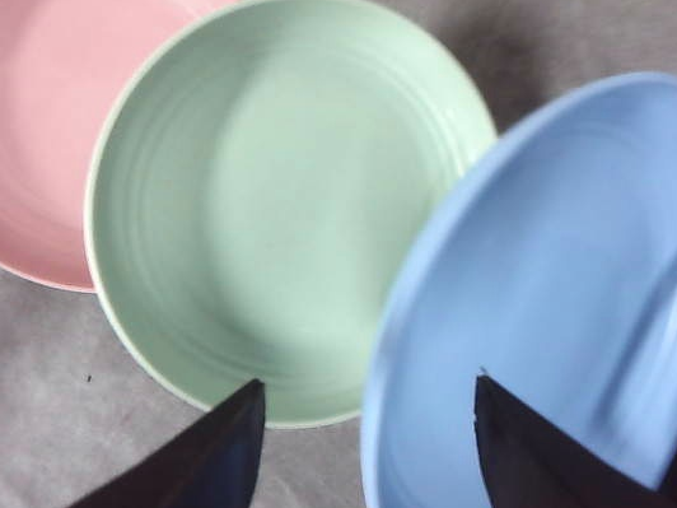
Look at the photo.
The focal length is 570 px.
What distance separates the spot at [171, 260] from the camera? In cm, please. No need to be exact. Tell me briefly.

Close to 26 cm.

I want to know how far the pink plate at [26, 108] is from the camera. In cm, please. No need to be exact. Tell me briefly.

Around 32 cm.

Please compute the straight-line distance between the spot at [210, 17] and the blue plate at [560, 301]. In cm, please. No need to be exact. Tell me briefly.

They're about 17 cm apart.

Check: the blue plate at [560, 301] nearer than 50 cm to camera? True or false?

True

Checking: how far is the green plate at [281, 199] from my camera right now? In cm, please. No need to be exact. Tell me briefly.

Roughly 28 cm from the viewpoint.

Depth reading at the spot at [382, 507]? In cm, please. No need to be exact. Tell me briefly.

15 cm.

